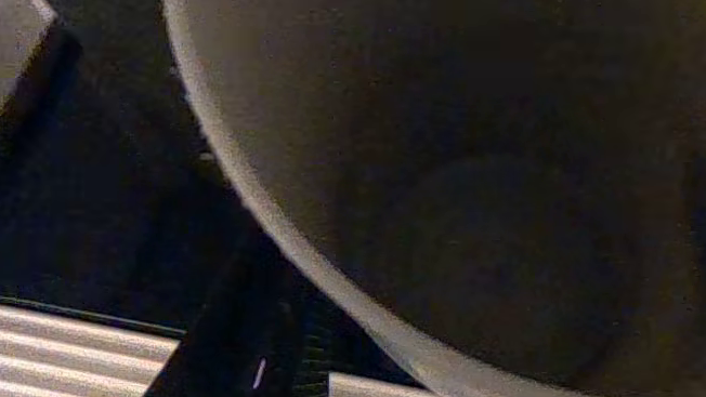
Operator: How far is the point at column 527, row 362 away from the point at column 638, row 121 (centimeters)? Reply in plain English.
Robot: Looks like 4.5 cm.
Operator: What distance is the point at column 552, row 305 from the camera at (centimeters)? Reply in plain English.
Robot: Maybe 12.2 cm.
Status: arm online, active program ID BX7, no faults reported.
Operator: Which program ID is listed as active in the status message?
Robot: BX7
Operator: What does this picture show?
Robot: It's a dim, grainy close-up of a large round thing with a pale rim and a dark interior, with dark shapes and a light striped surface beside it.
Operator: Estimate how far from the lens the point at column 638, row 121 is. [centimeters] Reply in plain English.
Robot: Roughly 10.1 cm.
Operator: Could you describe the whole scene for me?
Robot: A large round object with a pale, curved rim fills much of the view, and its inside is dark and shadowy. Around it the surroundings are mostly black, with a pale ridged or striped surface at the lower left and a greyish angular shape in the top left corner. The picture is dim and grainy, so it's hard to say exactly what these things are.
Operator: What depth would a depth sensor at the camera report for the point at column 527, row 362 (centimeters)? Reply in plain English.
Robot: The depth is 11.8 cm.
